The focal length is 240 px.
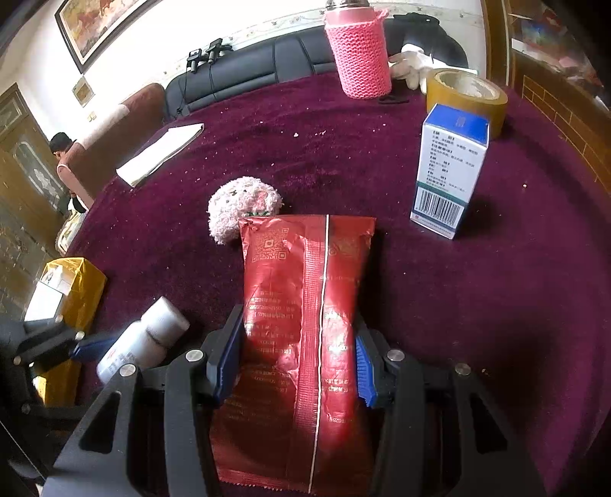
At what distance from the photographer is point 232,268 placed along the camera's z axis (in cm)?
17.1

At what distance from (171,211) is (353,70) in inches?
11.92

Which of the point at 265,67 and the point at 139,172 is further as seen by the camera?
the point at 265,67

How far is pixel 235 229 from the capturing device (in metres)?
0.168

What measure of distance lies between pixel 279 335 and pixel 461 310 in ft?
0.339

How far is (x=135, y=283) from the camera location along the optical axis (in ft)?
0.647

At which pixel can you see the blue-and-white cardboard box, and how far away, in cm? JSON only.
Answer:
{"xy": [449, 172], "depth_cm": 10.1}

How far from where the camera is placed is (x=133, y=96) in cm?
104.4

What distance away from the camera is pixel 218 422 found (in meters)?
0.075

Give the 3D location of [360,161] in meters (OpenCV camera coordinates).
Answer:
(0.061, -0.083, 0.201)

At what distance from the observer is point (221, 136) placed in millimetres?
327

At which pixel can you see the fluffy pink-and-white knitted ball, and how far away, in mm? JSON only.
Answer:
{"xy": [242, 208], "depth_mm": 166}

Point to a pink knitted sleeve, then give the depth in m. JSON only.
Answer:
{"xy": [359, 57], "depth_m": 0.225}

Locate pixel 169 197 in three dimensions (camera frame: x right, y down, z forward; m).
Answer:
(-0.160, -0.070, 0.268)

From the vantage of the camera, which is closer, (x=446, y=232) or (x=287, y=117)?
(x=446, y=232)

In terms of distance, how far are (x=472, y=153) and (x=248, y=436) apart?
16.2cm

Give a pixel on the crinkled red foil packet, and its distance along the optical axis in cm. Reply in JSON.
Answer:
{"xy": [305, 313], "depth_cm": 9.5}

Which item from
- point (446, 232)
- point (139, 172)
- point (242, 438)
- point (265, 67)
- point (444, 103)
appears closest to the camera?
point (242, 438)

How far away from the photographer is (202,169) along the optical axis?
28.0 cm

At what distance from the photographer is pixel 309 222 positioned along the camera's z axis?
116 millimetres

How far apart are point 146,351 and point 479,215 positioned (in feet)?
0.821
